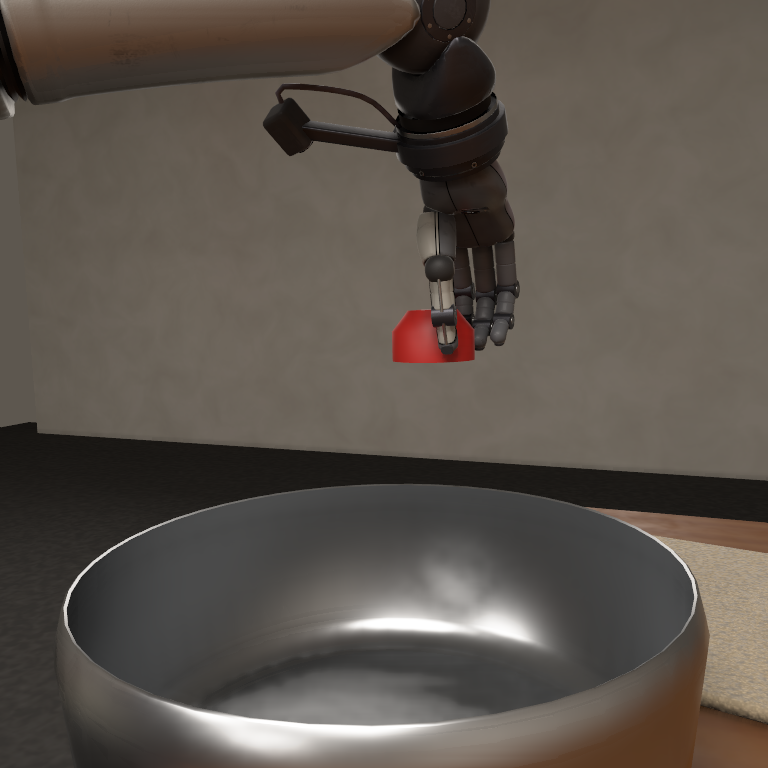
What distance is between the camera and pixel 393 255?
17.508ft

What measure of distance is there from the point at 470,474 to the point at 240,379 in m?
2.217

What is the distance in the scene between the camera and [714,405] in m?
4.582

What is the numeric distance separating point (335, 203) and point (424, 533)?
5.088 metres

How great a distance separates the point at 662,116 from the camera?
4.517m

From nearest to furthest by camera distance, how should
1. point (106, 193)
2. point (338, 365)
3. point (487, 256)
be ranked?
point (487, 256)
point (338, 365)
point (106, 193)

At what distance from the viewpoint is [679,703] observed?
32.2 centimetres

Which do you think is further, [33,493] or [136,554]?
[33,493]

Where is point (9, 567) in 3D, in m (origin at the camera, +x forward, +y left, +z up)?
(3.300, 1.726, -0.846)

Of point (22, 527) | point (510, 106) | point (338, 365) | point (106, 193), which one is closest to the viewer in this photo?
point (22, 527)

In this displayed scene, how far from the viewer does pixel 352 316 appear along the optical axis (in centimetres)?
552.5

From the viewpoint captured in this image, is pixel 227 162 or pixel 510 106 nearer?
pixel 510 106

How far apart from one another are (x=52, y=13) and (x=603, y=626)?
1.669 feet

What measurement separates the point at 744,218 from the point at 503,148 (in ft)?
5.276

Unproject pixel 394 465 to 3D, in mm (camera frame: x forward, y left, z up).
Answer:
(5198, -76, -592)

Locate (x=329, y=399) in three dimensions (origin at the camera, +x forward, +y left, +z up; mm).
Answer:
(5685, 433, -123)

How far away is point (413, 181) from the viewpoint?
5.212 m

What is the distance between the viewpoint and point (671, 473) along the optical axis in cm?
473.1

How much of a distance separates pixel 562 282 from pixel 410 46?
4707 mm

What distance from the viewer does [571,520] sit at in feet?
1.847

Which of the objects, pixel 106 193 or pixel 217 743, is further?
pixel 106 193

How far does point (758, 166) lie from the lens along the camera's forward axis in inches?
170.85

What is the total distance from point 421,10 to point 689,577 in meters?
0.334
